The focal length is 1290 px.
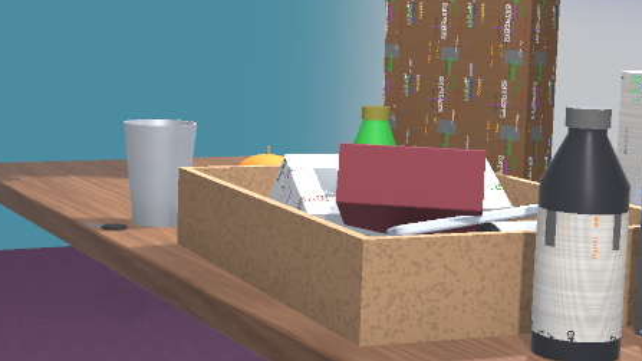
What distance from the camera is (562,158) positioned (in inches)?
34.51

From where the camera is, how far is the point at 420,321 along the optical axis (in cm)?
91.4

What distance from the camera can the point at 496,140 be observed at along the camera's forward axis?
134.1 cm

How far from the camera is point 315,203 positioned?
3.560 feet

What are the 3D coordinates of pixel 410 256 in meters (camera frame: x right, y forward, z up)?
(0.062, 0.903, -0.053)

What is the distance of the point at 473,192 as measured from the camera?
997 millimetres

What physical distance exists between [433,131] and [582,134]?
519 millimetres

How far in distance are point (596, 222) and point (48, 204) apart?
777mm

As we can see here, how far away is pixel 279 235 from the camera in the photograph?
3.351 feet

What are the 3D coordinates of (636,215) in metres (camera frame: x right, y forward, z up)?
(0.260, 1.081, -0.028)

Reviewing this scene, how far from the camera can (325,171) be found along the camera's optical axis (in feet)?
3.664

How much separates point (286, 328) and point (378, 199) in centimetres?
13.2

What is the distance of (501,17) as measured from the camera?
4.347ft

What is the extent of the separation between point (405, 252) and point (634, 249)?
194mm

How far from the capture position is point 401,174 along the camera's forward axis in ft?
3.297

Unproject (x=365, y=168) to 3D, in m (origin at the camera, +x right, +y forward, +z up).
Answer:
(0.035, 1.008, 0.009)
